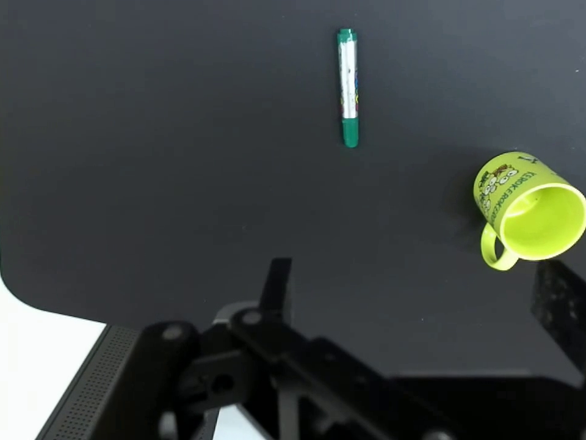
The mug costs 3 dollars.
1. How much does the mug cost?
The mug costs 3 dollars.
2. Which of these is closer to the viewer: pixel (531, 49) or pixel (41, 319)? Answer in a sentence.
In the comparison between pixel (531, 49) and pixel (41, 319), the closer to the camera is pixel (531, 49).
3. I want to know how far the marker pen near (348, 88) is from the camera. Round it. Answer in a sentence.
The marker pen near (348, 88) lies at roughly 45 cm from the camera.
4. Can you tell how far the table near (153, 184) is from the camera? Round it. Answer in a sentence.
The image puts the table near (153, 184) at a depth of 54 cm.
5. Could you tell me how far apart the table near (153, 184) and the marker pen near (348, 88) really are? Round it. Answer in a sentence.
A straight line from the table near (153, 184) to the marker pen near (348, 88) would be 25 cm long.
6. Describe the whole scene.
A dark, flat surface holds a green-and-white marker and a lime-green mug lying on its side with its opening facing the camera. Black gripper parts show along the bottom and right edge. In the lower left corner, past the rounded edge of the dark surface, there is a bright white area and a grey strip with a dotted texture.
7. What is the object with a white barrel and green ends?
A marker pen
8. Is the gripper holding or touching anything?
No, the gripper doesn't appear to be holding or touching anything.
